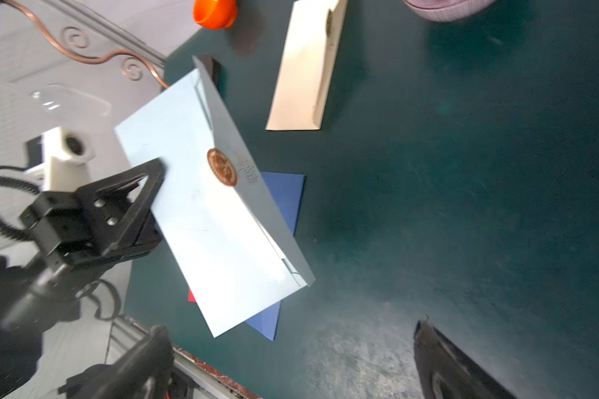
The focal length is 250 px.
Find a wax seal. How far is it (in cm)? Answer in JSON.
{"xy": [222, 172], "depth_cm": 19.3}
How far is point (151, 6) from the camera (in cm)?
62.6
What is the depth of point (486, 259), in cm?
21.7
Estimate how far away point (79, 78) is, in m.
0.632
